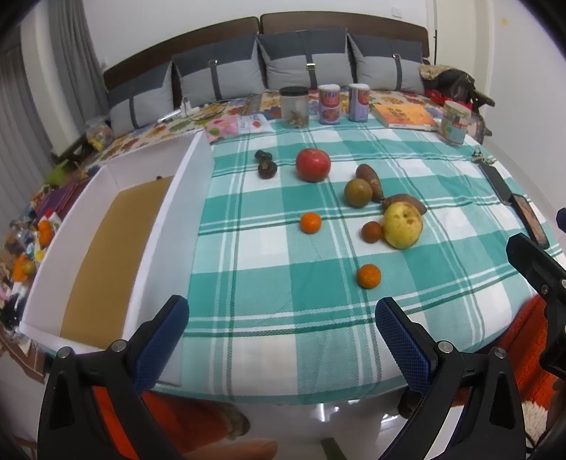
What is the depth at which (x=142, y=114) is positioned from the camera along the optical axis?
1.153 m

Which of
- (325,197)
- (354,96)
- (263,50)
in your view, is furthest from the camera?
(263,50)

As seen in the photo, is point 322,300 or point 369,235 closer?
point 322,300

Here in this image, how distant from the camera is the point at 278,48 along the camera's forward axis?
104.9 centimetres

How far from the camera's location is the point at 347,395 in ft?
0.648

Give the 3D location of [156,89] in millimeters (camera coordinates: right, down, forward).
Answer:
(-830, -931, 1114)

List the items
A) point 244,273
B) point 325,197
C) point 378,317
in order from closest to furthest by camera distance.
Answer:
point 378,317 → point 244,273 → point 325,197

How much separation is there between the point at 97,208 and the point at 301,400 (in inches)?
22.97

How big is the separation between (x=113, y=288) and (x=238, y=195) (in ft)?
0.978

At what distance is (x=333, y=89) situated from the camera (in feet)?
1.764

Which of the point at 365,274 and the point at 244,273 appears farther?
the point at 244,273

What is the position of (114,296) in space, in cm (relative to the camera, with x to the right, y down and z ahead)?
(-28.6, 11.2, 29.2)

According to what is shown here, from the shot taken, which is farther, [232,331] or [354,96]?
[354,96]

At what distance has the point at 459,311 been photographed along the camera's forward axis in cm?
22.4

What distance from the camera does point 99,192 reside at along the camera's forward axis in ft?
1.405

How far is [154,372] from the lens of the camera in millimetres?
64

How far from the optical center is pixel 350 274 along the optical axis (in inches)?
11.47

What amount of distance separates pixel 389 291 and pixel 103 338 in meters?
0.432

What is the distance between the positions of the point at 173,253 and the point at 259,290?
0.125 meters

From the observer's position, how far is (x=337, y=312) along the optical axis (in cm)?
25.8

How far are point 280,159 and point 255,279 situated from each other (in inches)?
11.95

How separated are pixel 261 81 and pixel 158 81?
708mm

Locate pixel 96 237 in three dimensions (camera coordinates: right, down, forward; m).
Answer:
(-0.440, 0.015, 0.399)
